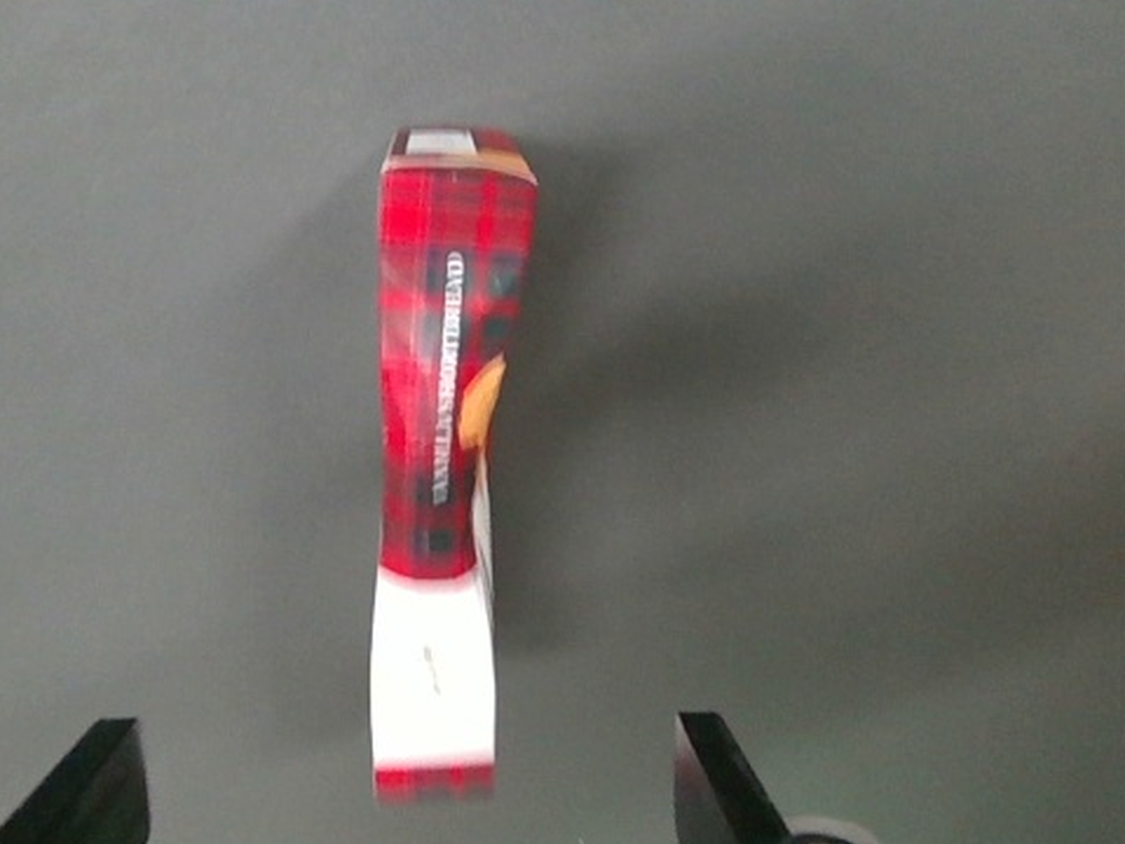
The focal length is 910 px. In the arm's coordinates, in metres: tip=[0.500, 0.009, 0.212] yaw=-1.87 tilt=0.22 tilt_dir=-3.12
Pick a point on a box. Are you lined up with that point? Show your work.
Box: pixel (446, 444)
Spot straight below the gripper: (400, 480)
Gap right in the image ≈ 0.013 m
Gap up in the image ≈ 0.011 m
Image right, in the arm's axes = (cos(yaw), sin(yaw)) = (cos(-1.87), sin(-1.87)) = (-0.295, -0.956)
Image up, in the arm's axes = (-sin(yaw), cos(yaw)) = (0.956, -0.295)
Move = gap right × image right + gap up × image up = 0.013 × (-0.295, -0.956) + 0.011 × (0.956, -0.295) = (0.007, -0.016) m
Goal = tip + move = (0.500, 0.009) + (0.007, -0.016) = (0.507, -0.007) m
Distance to move = √(0.007² + (-0.016)²) = 0.017 m
Lined up (within 0.02 m)? 0.017 < 0.02, so yes
